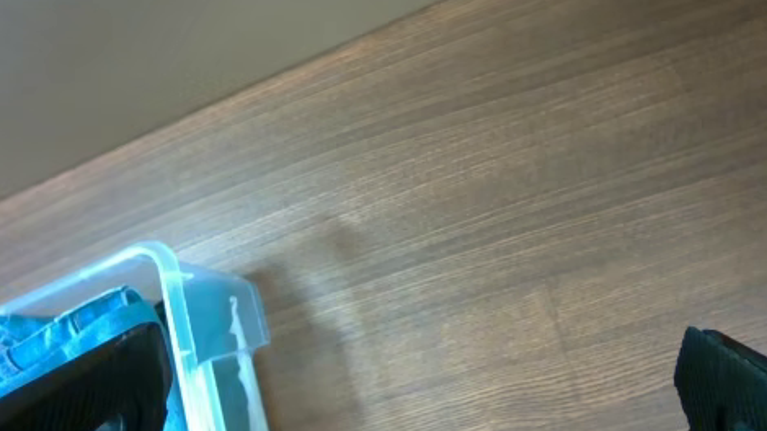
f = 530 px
how much to nudge the hand left or right for the blue garment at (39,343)
Round it. Don't use digits.

left: twelve inches

What distance is the container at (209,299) from the robot's fingertips? Round it. Don't use digits.

fifteen inches

How far does the arm still need to advance before the fingertips are even with the blue garment? Round it. Don't use digits.

nine inches

